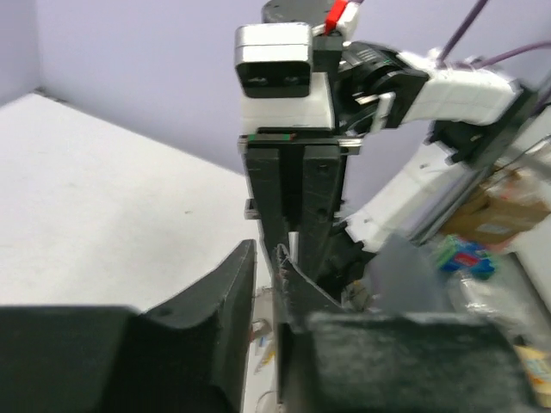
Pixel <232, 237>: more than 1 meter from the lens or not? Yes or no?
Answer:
no
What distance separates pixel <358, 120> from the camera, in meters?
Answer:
0.292
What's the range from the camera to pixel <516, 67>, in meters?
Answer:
0.632
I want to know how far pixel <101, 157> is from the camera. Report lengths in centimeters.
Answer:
71.9
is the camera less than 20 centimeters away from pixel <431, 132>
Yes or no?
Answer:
no
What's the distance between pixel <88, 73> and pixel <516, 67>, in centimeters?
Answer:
91.7
